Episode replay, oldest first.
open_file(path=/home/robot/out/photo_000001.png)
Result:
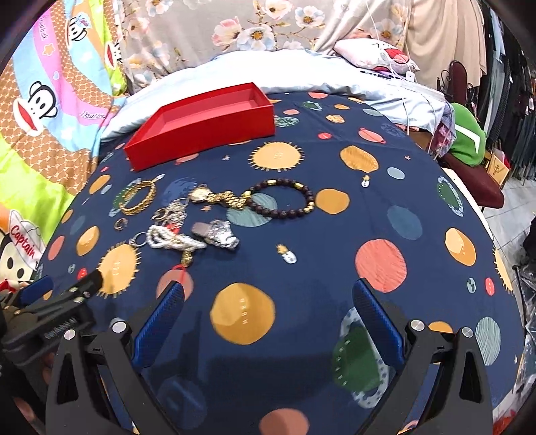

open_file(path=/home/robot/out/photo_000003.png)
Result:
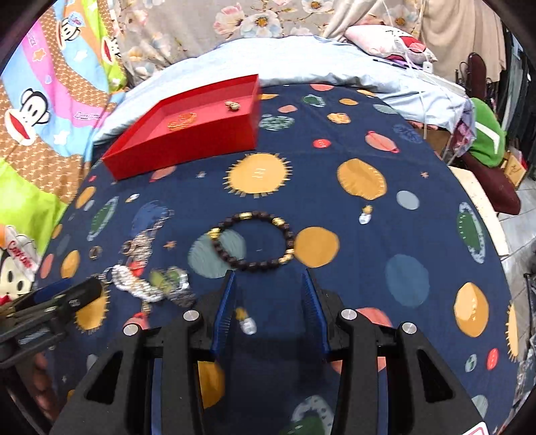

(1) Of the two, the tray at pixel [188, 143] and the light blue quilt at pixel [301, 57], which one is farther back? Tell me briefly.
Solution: The light blue quilt lies farther out.
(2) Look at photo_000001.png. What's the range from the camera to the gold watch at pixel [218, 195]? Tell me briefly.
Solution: Estimated at 21.6 cm.
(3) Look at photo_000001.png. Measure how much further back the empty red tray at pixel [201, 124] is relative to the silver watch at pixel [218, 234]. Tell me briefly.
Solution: Approximately 8.7 cm.
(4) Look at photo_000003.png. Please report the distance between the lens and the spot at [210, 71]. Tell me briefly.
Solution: Looks like 52.9 cm.
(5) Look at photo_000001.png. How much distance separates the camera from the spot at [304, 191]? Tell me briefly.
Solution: Its depth is about 21.1 cm.
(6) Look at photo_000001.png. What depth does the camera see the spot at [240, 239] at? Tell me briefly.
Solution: About 18.4 cm from the camera.
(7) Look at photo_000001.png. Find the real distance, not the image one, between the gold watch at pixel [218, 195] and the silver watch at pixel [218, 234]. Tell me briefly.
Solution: Looks like 6.0 cm.
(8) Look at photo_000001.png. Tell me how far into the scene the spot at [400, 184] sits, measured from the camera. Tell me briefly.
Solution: Estimated at 21.0 cm.
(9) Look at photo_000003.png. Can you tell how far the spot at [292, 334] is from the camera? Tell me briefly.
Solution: Depth: 12.1 cm.
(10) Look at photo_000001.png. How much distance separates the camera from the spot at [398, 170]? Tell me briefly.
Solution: About 22.6 cm from the camera.
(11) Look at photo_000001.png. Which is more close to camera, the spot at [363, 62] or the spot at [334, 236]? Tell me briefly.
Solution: The spot at [334, 236] is the nearer one.
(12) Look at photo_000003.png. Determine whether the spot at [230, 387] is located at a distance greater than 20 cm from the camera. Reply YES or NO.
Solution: NO
